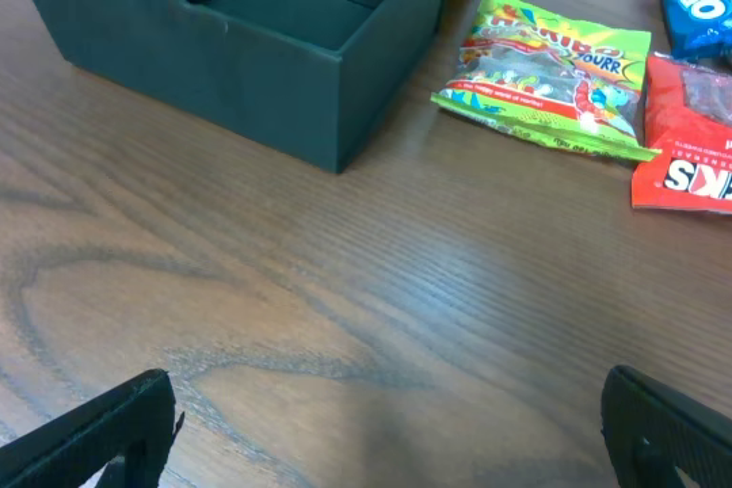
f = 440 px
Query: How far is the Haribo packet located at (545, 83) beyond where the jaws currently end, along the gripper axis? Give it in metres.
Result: approx. 0.238 metres
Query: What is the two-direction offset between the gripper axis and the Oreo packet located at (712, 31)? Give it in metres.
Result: 0.264 metres right and 0.080 metres up
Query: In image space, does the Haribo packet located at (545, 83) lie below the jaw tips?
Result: nope
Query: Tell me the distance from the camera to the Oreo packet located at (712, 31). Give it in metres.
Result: approx. 0.349 metres
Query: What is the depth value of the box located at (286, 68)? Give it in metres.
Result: approx. 0.210 metres
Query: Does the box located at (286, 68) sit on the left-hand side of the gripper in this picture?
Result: yep
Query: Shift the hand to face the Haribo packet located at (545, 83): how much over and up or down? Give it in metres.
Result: 0.108 metres right and 0.046 metres up
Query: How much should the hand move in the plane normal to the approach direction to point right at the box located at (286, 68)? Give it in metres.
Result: 0.046 metres left and 0.060 metres up
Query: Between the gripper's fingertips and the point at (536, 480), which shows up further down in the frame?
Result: the point at (536, 480)
